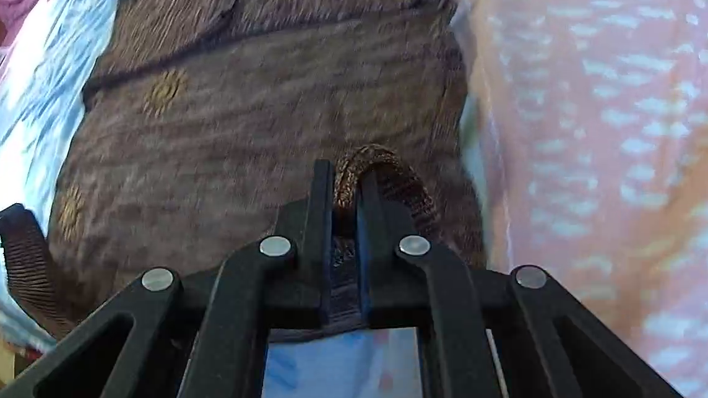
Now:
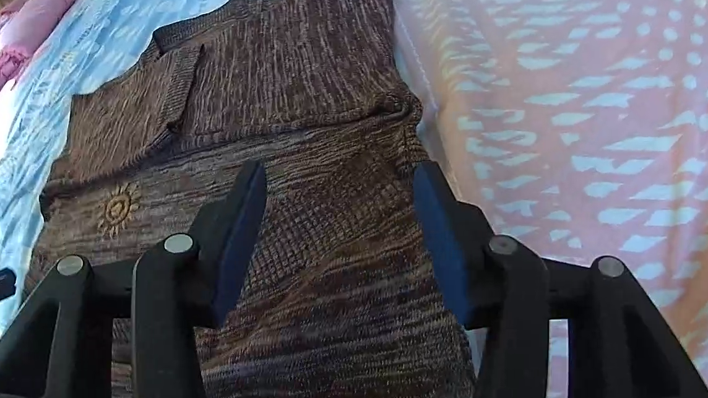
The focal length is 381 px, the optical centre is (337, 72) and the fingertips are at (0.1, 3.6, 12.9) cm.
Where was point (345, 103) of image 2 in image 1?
out of view
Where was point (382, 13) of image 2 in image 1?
out of view
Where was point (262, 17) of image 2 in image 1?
out of view
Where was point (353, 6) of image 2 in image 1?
out of view
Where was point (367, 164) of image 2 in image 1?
[406, 47]
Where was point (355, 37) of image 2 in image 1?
out of view
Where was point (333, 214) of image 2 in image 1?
[372, 88]
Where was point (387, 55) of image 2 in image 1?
out of view
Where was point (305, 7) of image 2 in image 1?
out of view
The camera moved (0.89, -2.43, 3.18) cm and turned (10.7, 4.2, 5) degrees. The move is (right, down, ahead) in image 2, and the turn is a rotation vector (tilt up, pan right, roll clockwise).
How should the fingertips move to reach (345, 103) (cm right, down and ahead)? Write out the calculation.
Same point in image 1: out of view, so can't triangulate
Depth ≈ 24.0 cm
Right of the camera = (x − centre x) × depth / focal length = (345 − 337) × 24.0 / 381 = 0.5 cm
Down from the camera = (y − centre y) × depth / focal length = (103 − 72) × 24.0 / 381 = 2.0 cm
From the fingertips = (right, down, depth) − fingertips = (0.5, 2.0, 24.0) − (0.1, 3.6, 12.9) = (0.4, -1.6, 11.1) cm
Is that point where the fingertips would close? no
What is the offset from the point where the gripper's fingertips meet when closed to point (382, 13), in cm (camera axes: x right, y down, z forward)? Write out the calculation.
Same point in image 1: out of view, so can't triangulate
Depth ≈ 28.0 cm
Right of the camera = (x − centre x) × depth / focal length = (382 − 337) × 28.0 / 381 = 3.3 cm
Down from the camera = (y − centre y) × depth / focal length = (13 − 72) × 28.0 / 381 = -4.3 cm
From the fingertips = (right, down, depth) − fingertips = (3.3, -4.3, 28.0) − (0.1, 3.6, 12.9) = (3.2, -7.9, 15.1) cm
Is that point where the fingertips would close? no
